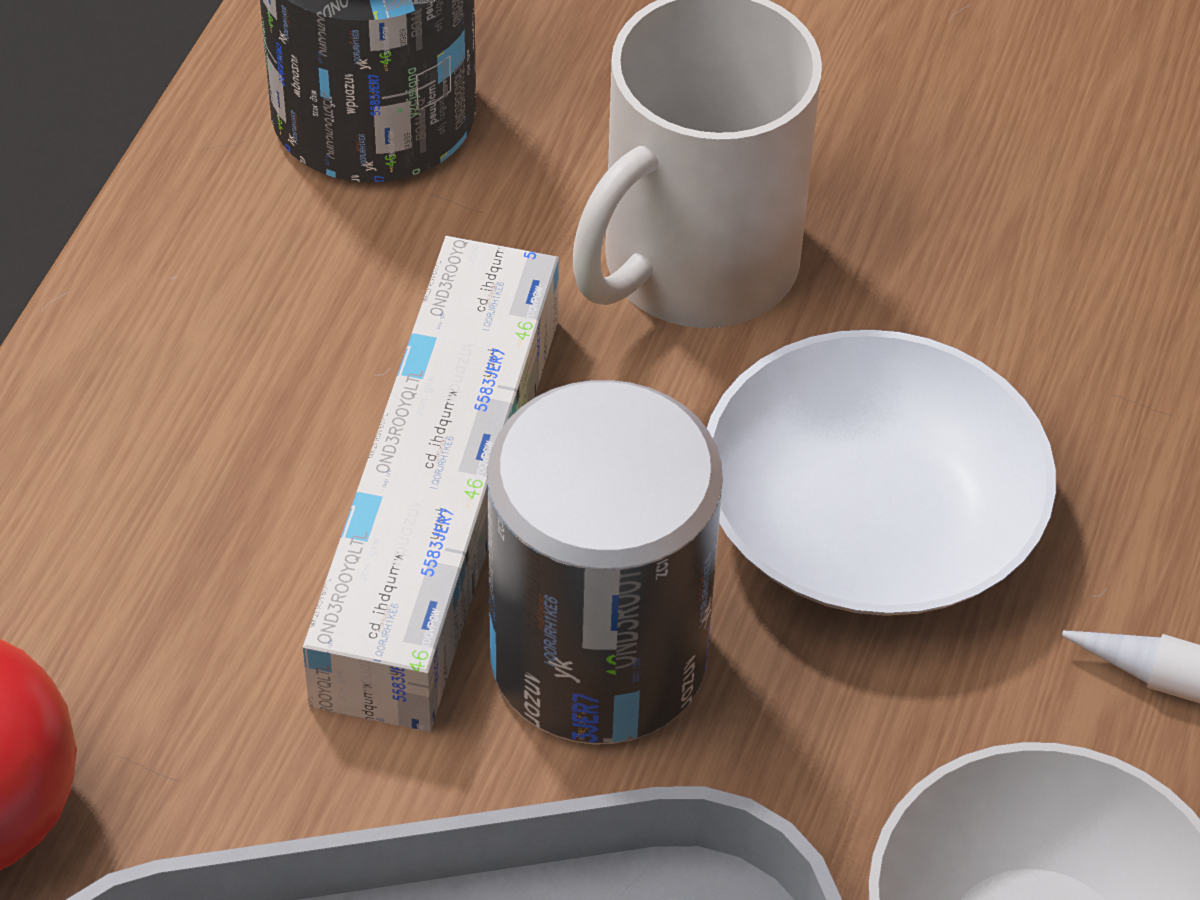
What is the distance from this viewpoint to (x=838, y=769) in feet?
3.314

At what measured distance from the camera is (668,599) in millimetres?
953

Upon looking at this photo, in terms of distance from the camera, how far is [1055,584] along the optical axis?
1058 millimetres

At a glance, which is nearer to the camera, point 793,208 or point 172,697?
point 172,697

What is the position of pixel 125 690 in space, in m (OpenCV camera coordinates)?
(-0.160, 0.081, 1.023)

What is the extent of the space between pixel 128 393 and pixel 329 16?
0.508 feet

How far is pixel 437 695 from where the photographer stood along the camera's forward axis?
1015mm

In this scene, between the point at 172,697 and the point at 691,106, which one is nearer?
the point at 172,697

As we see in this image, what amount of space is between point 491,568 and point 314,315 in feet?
0.612

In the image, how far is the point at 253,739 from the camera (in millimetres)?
1013

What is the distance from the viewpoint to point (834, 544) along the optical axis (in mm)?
1061

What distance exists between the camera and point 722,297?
1.112 meters

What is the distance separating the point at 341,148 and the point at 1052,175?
10.85 inches

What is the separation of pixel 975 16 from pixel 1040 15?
0.027 metres

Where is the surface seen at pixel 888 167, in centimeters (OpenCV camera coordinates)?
(11.2, -11.0, 117.7)

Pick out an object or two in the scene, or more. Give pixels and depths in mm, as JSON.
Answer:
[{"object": "bowl", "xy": [881, 472], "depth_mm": 1081}, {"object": "can", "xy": [602, 559], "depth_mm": 928}]

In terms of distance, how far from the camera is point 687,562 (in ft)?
3.099
